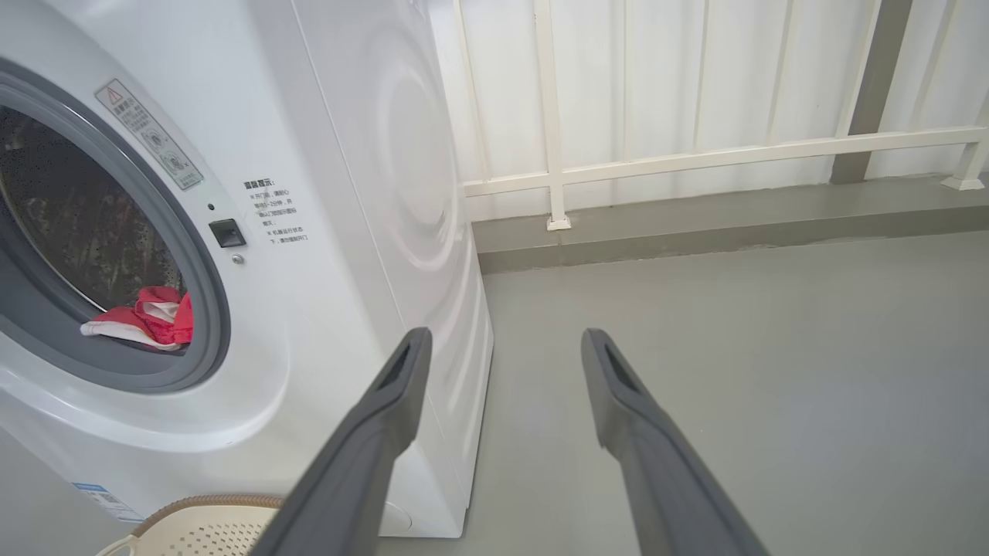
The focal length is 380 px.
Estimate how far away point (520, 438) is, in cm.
61.1
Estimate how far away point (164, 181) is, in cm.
27.6
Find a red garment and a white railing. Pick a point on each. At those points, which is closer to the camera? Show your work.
Red garment: pixel (156, 323), depth ~ 44.7 cm
White railing: pixel (506, 184), depth ~ 102.5 cm
Depths: 44.7 < 102.5
Answer: red garment
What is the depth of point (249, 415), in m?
0.402
